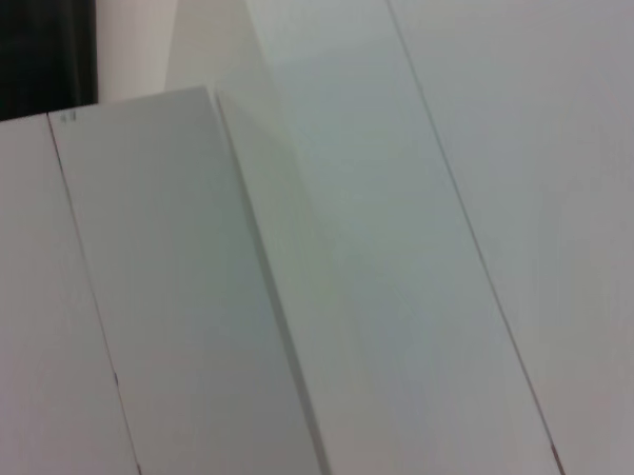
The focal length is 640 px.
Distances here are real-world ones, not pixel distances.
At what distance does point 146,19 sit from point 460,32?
1801 millimetres

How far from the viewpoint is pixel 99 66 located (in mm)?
3714

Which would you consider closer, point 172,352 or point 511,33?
point 511,33

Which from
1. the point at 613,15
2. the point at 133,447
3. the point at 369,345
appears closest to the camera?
the point at 613,15

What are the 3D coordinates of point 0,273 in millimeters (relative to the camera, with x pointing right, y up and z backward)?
(-724, -82, -1485)

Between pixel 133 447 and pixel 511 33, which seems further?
pixel 133 447

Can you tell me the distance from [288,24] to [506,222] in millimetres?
590

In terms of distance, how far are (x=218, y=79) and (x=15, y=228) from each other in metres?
0.592

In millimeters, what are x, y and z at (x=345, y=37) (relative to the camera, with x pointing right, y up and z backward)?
(40, 273, -874)

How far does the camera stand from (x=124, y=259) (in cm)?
154.0

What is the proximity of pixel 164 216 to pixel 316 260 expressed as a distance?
1.745ft

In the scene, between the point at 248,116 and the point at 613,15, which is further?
the point at 248,116

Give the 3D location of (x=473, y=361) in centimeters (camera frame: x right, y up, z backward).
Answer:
(18.1, -14.4, -73.6)

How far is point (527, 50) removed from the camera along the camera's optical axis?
56.1 centimetres

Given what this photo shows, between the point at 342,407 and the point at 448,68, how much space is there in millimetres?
764

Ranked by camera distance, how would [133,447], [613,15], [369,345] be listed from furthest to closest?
1. [133,447]
2. [369,345]
3. [613,15]

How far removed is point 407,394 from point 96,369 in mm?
833

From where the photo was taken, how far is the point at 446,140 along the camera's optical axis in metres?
0.704

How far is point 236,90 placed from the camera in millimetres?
1449

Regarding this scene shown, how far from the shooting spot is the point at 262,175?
1.434 metres

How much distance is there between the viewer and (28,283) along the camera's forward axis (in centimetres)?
149.0

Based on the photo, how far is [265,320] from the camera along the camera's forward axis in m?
1.542

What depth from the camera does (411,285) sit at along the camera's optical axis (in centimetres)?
83.9
